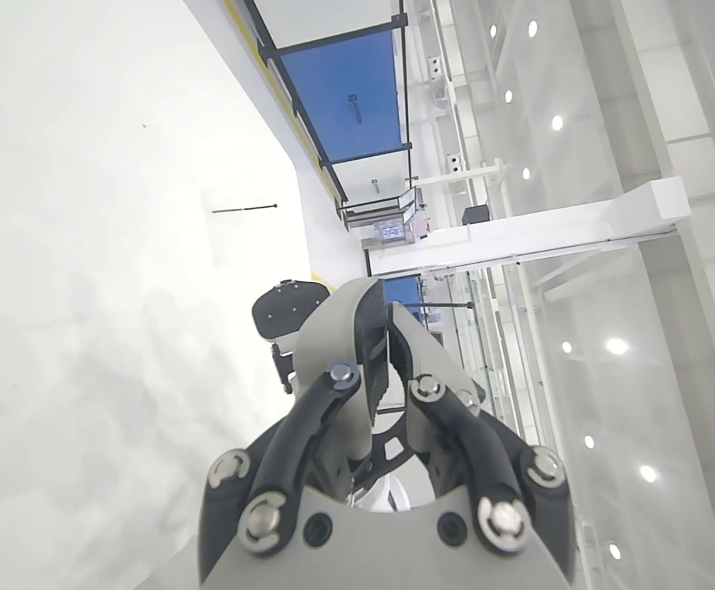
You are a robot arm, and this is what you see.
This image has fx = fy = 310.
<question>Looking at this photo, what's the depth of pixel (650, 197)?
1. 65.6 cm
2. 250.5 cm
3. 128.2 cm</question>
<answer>2.</answer>
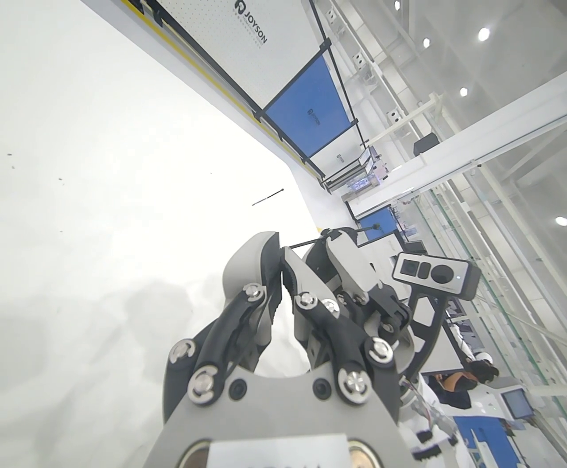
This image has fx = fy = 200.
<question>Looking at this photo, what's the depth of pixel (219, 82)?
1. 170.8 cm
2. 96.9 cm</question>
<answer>1.</answer>
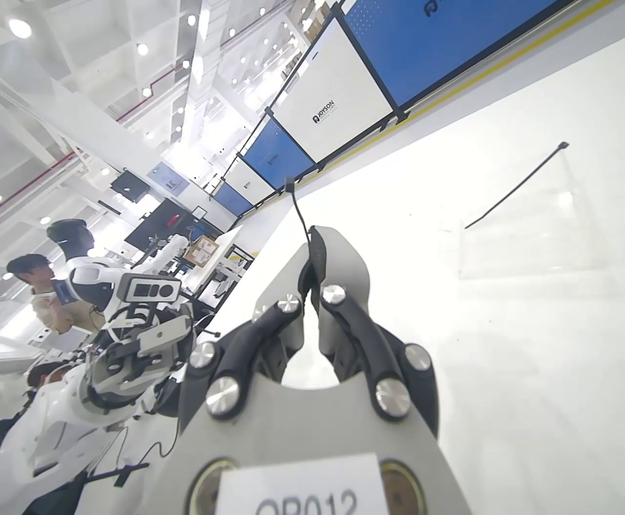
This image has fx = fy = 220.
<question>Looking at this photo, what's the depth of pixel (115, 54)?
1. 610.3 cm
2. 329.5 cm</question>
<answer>2.</answer>
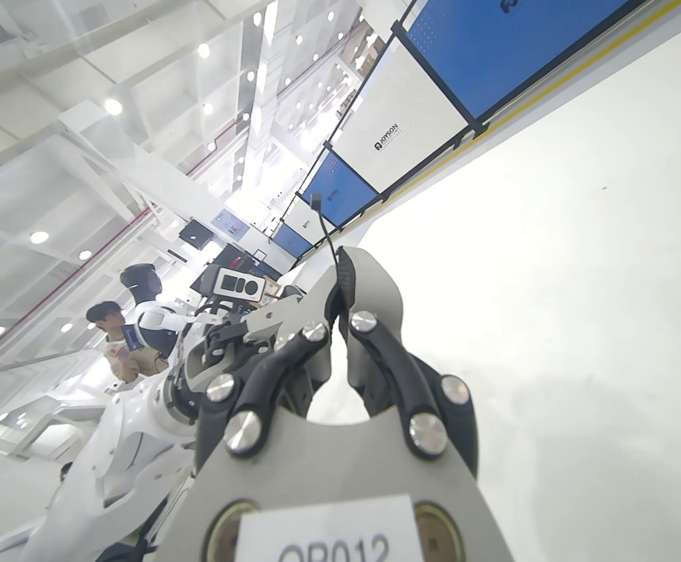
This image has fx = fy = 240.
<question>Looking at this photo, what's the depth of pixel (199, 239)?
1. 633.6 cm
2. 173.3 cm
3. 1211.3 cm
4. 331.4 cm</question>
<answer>4.</answer>
